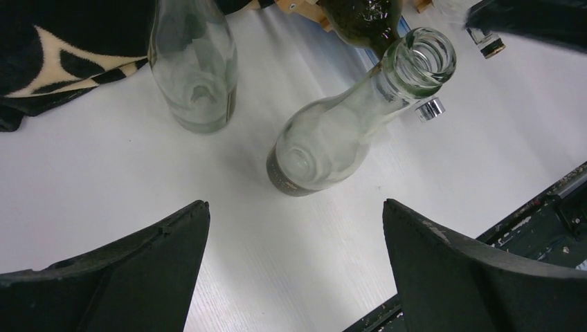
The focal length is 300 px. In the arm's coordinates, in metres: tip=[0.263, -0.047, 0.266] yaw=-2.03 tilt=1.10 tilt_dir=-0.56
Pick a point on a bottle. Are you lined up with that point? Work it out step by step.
Bottle: at (318, 152)
Where the gripper would land if it went straight down: (259, 220)
Offset right in the picture ≈ 0.037 m
Offset up in the picture ≈ 0.049 m
Picture right, in the arm's axes = (cos(yaw), sin(yaw)) = (cos(-2.03), sin(-2.03)) = (-0.443, -0.896)
Picture up, in the arm's axes = (-sin(yaw), cos(yaw)) = (0.896, -0.443)
Move = offset right × picture right + offset up × picture up = 0.037 × (-0.443, -0.896) + 0.049 × (0.896, -0.443) = (0.028, -0.055) m
Target = tip + move = (0.263, -0.047) + (0.028, -0.055) = (0.291, -0.102) m
Distance to move = √(0.028² + (-0.055)²) = 0.062 m
Lined up (within 0.02 m)? 0.062 ≥ 0.02, so no
